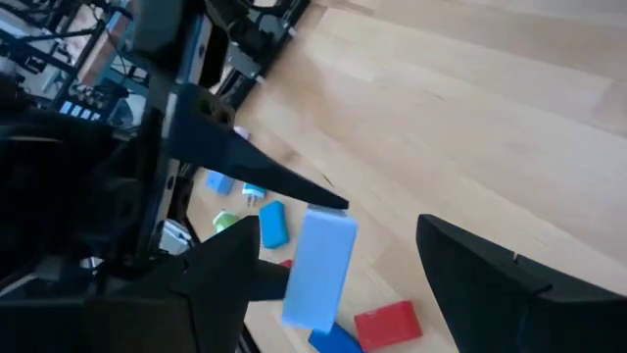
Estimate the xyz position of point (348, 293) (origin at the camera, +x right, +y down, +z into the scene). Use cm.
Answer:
(4.2, 13.8, 37.1)

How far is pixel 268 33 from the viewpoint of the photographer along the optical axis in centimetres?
59.6

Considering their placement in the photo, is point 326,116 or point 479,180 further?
point 326,116

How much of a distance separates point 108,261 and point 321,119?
0.392 metres

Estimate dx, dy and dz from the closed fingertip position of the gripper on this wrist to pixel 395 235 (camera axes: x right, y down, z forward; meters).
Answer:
(0.083, 0.050, 0.250)

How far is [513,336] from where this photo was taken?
63 mm

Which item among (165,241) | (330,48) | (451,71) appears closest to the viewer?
(451,71)

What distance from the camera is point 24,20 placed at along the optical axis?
6.945 ft

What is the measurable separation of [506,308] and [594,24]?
38.2 centimetres

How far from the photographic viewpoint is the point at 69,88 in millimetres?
1624

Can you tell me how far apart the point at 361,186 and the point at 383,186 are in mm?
30

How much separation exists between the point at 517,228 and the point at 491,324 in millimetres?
270

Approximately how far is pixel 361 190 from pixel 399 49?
0.678 ft

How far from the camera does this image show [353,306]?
362mm

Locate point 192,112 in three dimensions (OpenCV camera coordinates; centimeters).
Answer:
(-4.5, -2.4, 12.0)

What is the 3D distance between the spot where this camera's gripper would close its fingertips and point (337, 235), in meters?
0.012

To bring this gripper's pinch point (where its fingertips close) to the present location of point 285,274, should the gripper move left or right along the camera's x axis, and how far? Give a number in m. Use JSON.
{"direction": "left", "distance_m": 0.022}

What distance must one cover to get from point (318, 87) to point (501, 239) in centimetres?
34.0

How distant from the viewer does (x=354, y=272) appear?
1.231 ft

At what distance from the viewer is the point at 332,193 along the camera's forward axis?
0.136 metres

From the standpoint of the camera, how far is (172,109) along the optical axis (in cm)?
11.7

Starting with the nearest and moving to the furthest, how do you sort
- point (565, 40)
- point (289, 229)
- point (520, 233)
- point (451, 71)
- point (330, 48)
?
point (520, 233), point (565, 40), point (451, 71), point (289, 229), point (330, 48)

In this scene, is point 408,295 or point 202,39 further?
point 408,295

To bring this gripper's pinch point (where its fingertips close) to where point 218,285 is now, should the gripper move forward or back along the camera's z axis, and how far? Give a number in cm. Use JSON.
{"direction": "back", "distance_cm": 3.7}

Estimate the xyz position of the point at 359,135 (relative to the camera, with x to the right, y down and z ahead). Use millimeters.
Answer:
(64, -54, 434)

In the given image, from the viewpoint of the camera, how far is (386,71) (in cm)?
44.2

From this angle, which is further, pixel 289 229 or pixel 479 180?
pixel 289 229
